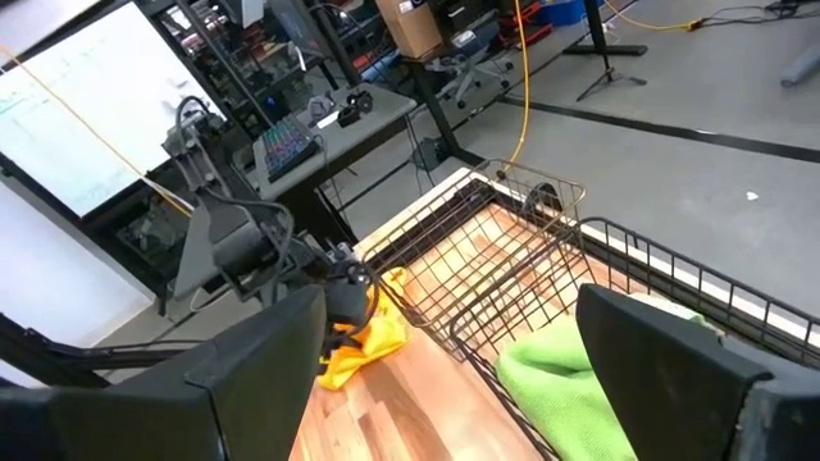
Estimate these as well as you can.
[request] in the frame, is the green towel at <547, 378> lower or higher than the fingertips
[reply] lower
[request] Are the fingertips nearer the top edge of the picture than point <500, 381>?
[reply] yes
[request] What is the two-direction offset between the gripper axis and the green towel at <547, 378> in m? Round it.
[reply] right 0.10 meters, then down 0.19 meters
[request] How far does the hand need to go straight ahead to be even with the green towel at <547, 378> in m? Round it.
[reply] about 0.20 meters
